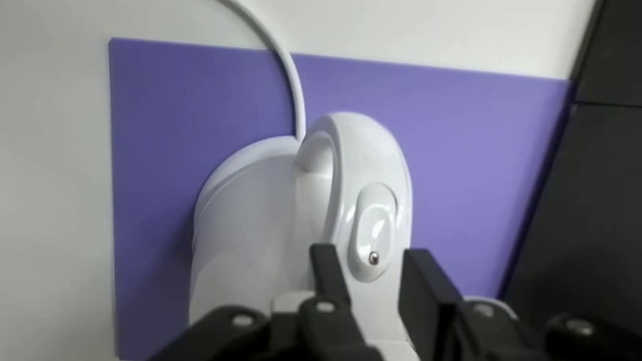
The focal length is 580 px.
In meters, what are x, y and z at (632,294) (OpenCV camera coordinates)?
(0.243, 0.091, 0.471)

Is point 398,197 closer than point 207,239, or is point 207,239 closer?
point 398,197

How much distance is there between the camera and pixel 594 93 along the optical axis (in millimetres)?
391

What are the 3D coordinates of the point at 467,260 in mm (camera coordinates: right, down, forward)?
(109, 61, 444)

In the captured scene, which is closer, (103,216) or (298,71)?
(298,71)

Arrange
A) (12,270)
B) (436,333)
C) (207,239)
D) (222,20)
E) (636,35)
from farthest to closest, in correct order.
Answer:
(12,270), (636,35), (222,20), (207,239), (436,333)

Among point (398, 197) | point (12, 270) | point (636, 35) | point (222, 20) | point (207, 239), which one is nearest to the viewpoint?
point (398, 197)

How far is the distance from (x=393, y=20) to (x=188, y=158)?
15.6 centimetres

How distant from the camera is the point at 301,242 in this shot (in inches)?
9.63

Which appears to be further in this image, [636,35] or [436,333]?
[636,35]

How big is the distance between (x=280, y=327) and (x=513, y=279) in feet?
1.193

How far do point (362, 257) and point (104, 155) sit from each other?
230mm

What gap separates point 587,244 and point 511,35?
0.173 m

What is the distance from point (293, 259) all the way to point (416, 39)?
0.185m

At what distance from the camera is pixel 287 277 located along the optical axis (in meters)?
0.240

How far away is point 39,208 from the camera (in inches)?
15.13

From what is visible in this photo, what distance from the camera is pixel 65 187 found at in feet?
1.247

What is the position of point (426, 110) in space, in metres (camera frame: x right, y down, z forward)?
(0.067, -0.045, 0.387)

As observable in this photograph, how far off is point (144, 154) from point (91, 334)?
16.4 centimetres

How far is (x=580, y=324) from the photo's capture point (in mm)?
124

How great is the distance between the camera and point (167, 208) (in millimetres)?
396

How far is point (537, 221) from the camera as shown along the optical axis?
43.1cm

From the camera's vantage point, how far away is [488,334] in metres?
0.120
